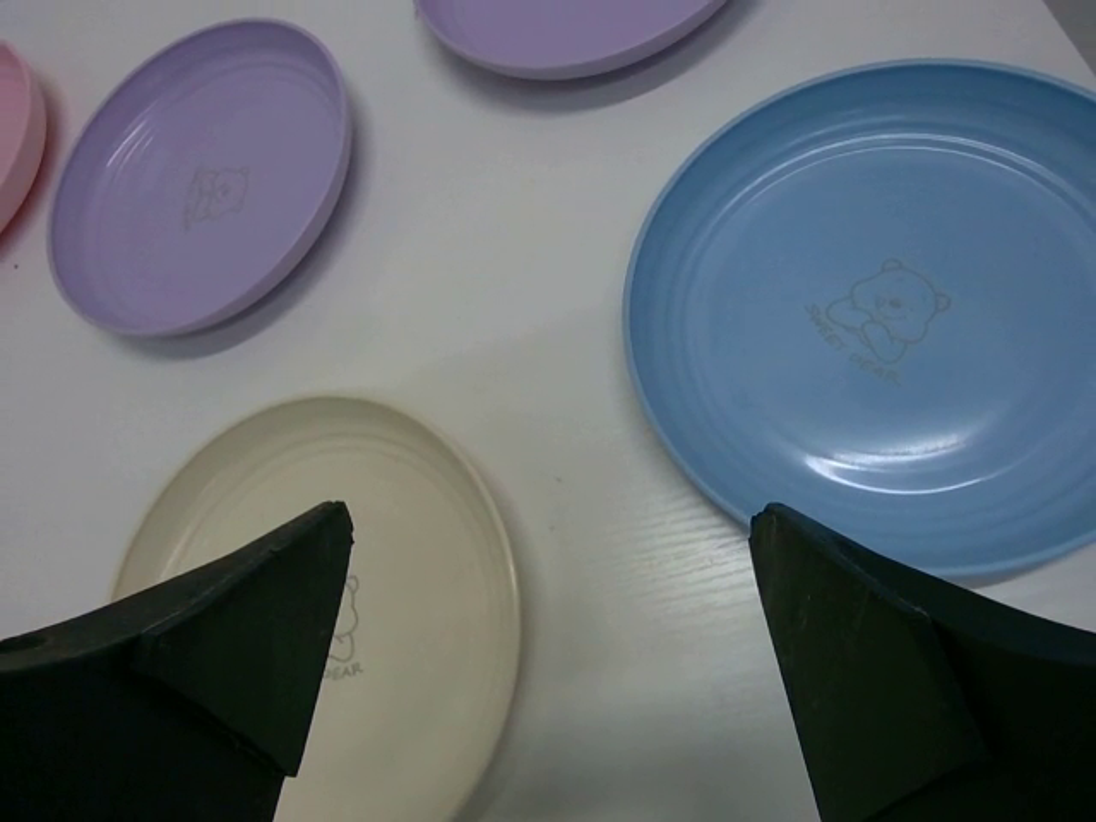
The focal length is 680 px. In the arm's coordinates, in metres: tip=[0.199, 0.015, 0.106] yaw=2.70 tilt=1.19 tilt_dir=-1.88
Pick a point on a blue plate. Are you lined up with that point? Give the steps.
Blue plate: at (862, 295)
Spot straight below the gripper: (646, 568)
Offset right in the image ~ 0.091 m
Offset up in the image ~ 0.100 m
Image right, in the arm's axes = (cos(yaw), sin(yaw)) = (cos(2.70), sin(2.70)) = (-0.904, 0.427)
Image up, in the arm's axes = (-sin(yaw), cos(yaw)) = (-0.427, -0.904)
Move = offset right * image right + offset up * image up = 0.091 * (-0.904, 0.427) + 0.100 * (-0.427, -0.904) = (-0.125, -0.052) m
Goal = tip + move = (0.199, 0.015) + (-0.125, -0.052) = (0.074, -0.037) m
Length of the move = sqrt((-0.125)**2 + (-0.052)**2) = 0.135 m
Lined up (within 0.02 m)? 0.135 >= 0.02, so no
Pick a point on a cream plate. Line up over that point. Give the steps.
Cream plate: at (420, 675)
Spot straight below the gripper: (646, 568)
Offset right in the image ~ -0.092 m
Offset up in the image ~ -0.039 m
Image right, in the arm's axes = (cos(yaw), sin(yaw)) = (cos(2.70), sin(2.70)) = (-0.904, 0.427)
Image up, in the arm's axes = (-sin(yaw), cos(yaw)) = (-0.427, -0.904)
Move = offset right * image right + offset up * image up = -0.092 * (-0.904, 0.427) + (-0.039) * (-0.427, -0.904) = (0.100, -0.004) m
Goal = tip + move = (0.199, 0.015) + (0.100, -0.004) = (0.299, 0.011) m
Length of the move = sqrt(0.100**2 + (-0.004)**2) = 0.100 m
Already lined up (within 0.02 m)? 0.100 >= 0.02, so no
